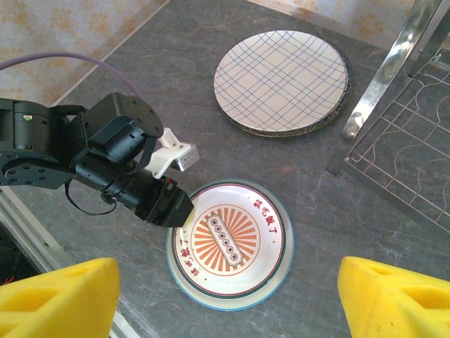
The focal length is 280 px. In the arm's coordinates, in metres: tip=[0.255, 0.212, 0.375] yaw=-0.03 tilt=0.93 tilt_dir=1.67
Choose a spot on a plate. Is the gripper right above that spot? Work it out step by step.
Plate: at (230, 256)
Where the gripper would land: (268, 295)
Error right in the image ~ -0.057 m
Error up in the image ~ 0.057 m
Image right, in the arm's axes = (cos(yaw), sin(yaw)) = (cos(-0.03), sin(-0.03)) = (1.000, -0.030)
Image up, in the arm's axes = (-sin(yaw), cos(yaw)) = (0.030, 1.000)
Move = error right * image right + error up * image up = -0.057 * (1.000, -0.030) + 0.057 * (0.030, 1.000) = (-0.055, 0.059) m
Goal = tip + move = (0.255, 0.212) + (-0.055, 0.059) = (0.200, 0.271) m
Length of the move = sqrt((-0.055)**2 + 0.059**2) = 0.081 m
Lined up (within 0.02 m)? 0.081 >= 0.02, so no
